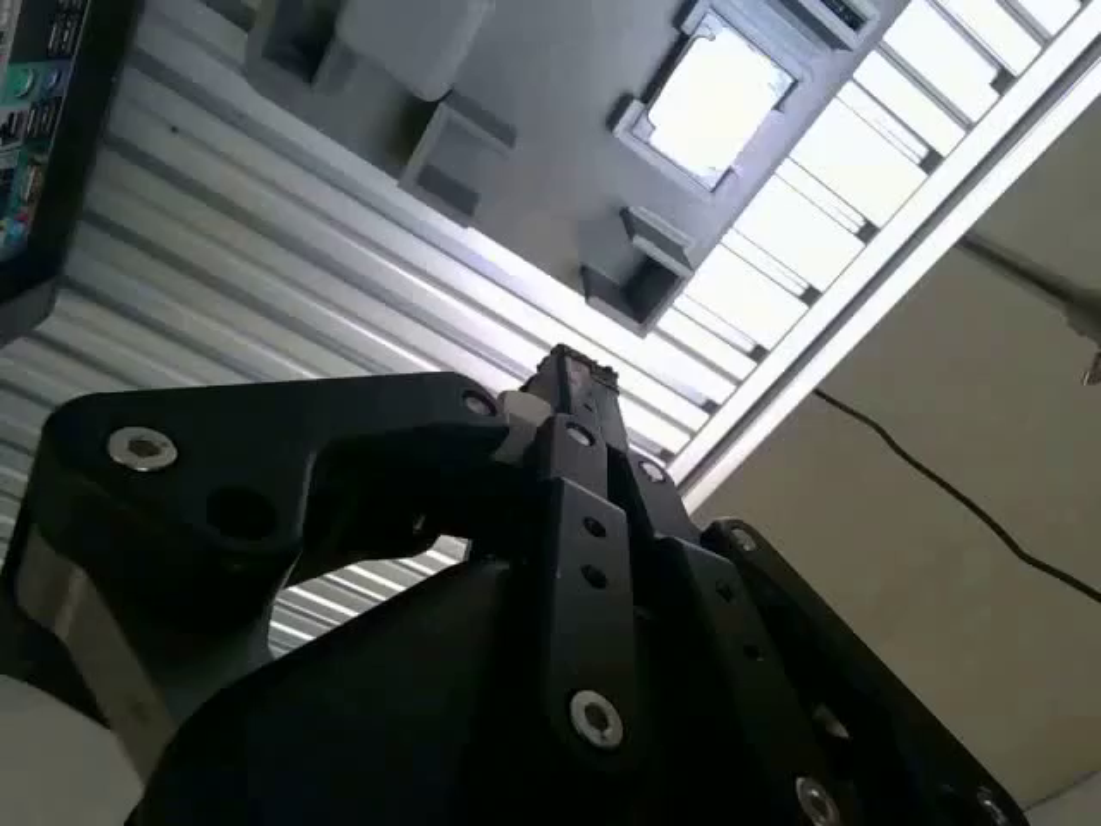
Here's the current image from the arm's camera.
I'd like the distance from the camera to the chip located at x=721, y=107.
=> 28.1 centimetres
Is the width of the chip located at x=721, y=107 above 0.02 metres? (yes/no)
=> Yes
